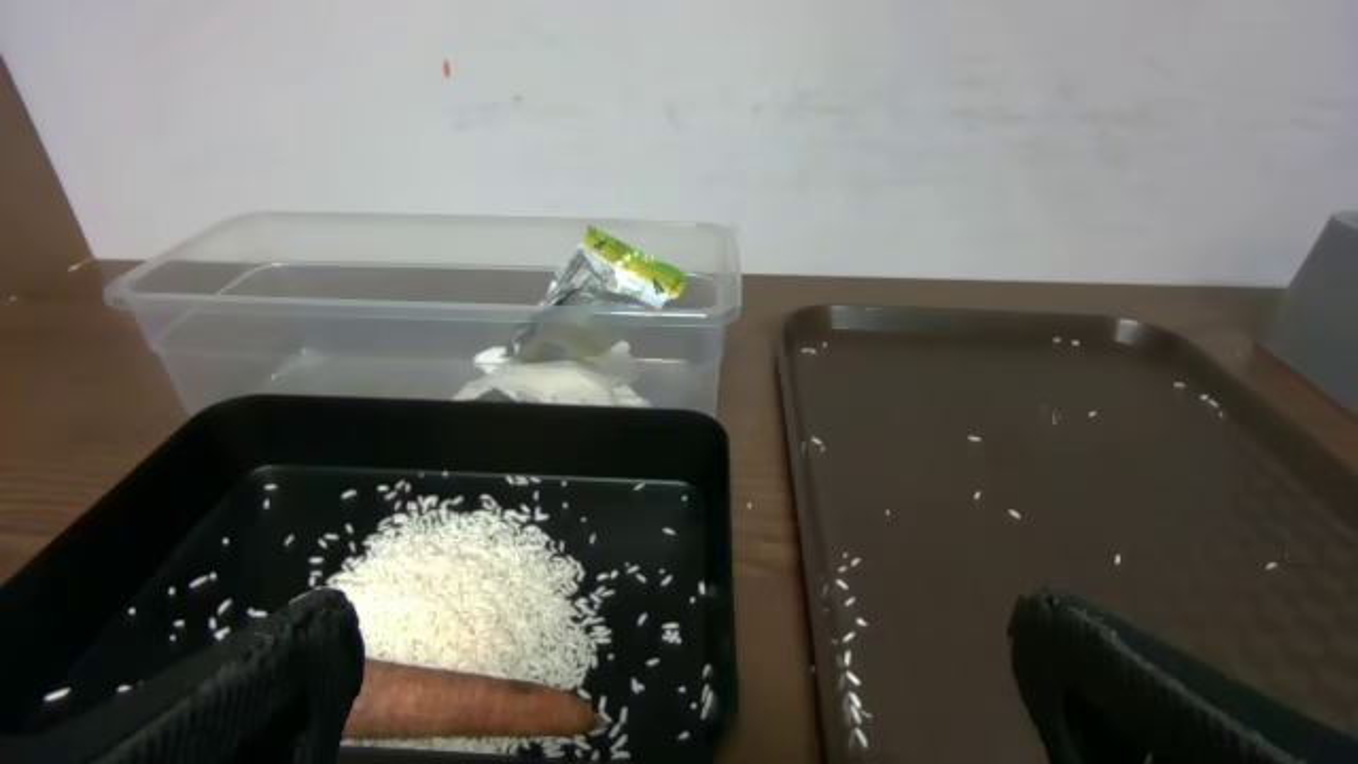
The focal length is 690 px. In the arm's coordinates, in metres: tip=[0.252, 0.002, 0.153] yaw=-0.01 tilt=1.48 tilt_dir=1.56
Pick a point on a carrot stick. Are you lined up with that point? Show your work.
Carrot stick: at (416, 701)
Going straight down, the gripper lands: below the picture
Offset right in the picture ≈ -0.086 m
Offset up in the picture ≈ 0.080 m
Picture right, in the arm's axes = (cos(yaw), sin(yaw)) = (cos(-0.01), sin(-0.01)) = (1.000, -0.010)
Picture up, in the arm's axes = (-sin(yaw), cos(yaw)) = (0.010, 1.000)
Move = offset right × picture right + offset up × picture up = -0.086 × (1.000, -0.010) + 0.080 × (0.010, 1.000) = (-0.085, 0.081) m
Target = tip + move = (0.252, 0.002) + (-0.085, 0.081) = (0.167, 0.083) m
Distance to move = √((-0.085)² + 0.081²) = 0.117 m
Lined up (within 0.02 m)? 0.117 ≥ 0.02, so no
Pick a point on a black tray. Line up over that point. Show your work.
Black tray: at (323, 446)
Going straight down, the gripper lands: below the picture
Offset right in the picture ≈ -0.188 m
Offset up in the picture ≈ 0.233 m
Picture right, in the arm's axes = (cos(yaw), sin(yaw)) = (cos(-0.01), sin(-0.01)) = (1.000, -0.010)
Picture up, in the arm's axes = (-sin(yaw), cos(yaw)) = (0.010, 1.000)
Move = offset right × picture right + offset up × picture up = -0.188 × (1.000, -0.010) + 0.233 × (0.010, 1.000) = (-0.186, 0.235) m
Target = tip + move = (0.252, 0.002) + (-0.186, 0.235) = (0.066, 0.237) m
Distance to move = √((-0.186)² + 0.235²) = 0.300 m
Already lined up (within 0.02 m)? 0.300 ≥ 0.02, so no
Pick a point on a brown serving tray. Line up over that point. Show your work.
Brown serving tray: at (1180, 501)
Going straight down, the gripper lands: below the picture
Offset right in the picture ≈ 0.267 m
Offset up in the picture ≈ 0.213 m
Picture right, in the arm's axes = (cos(yaw), sin(yaw)) = (cos(-0.01), sin(-0.01)) = (1.000, -0.010)
Picture up, in the arm's axes = (-sin(yaw), cos(yaw)) = (0.010, 1.000)
Move = offset right × picture right + offset up × picture up = 0.267 × (1.000, -0.010) + 0.213 × (0.010, 1.000) = (0.269, 0.210) m
Target = tip + move = (0.252, 0.002) + (0.269, 0.210) = (0.521, 0.212) m
Distance to move = √(0.269² + 0.210²) = 0.341 m
Already lined up (within 0.02 m)? 0.341 ≥ 0.02, so no
